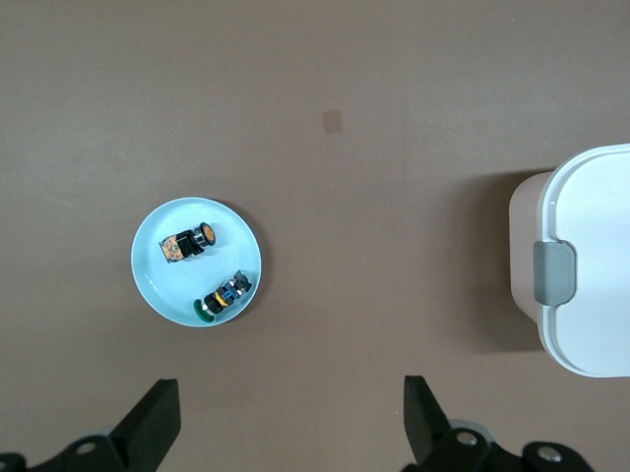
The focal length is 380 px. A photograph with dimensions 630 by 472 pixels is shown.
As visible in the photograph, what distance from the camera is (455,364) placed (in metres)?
0.553

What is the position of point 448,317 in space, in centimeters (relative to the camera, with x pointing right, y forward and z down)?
(18.6, 54.4, 11.0)

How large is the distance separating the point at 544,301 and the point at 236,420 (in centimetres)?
45.9

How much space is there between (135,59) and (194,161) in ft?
0.517

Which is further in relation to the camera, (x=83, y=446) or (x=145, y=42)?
(x=145, y=42)

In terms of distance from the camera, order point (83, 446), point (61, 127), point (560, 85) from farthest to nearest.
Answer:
point (61, 127), point (560, 85), point (83, 446)

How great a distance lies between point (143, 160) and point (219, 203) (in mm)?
127

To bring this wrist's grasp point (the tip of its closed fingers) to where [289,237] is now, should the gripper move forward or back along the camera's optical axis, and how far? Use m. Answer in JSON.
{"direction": "forward", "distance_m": 0.375}

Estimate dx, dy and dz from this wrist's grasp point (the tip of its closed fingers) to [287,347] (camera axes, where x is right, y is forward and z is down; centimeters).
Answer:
(-3.4, 39.7, 9.6)

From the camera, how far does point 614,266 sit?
37.3cm

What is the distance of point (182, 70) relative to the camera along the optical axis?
514 millimetres

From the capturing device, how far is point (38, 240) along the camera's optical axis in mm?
557

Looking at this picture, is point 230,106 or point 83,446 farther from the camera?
point 230,106

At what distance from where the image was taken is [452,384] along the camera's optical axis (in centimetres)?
55.7

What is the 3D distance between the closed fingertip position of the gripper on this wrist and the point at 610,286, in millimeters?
368

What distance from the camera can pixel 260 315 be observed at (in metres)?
0.556

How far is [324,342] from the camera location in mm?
557

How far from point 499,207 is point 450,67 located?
0.199 meters

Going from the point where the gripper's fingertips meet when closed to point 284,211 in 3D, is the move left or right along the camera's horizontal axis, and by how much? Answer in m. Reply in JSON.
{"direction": "left", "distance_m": 0.036}

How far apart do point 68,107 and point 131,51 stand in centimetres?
12.0

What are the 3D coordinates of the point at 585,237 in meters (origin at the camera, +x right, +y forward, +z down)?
(0.261, 0.370, -0.003)

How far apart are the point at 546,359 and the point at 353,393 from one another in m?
0.283

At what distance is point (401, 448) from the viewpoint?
57.5cm

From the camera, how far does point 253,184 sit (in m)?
0.531

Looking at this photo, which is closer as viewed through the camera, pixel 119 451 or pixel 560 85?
pixel 119 451

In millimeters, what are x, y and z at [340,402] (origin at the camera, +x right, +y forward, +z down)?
(33, 569, 243)

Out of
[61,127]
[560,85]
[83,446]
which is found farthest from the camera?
[61,127]
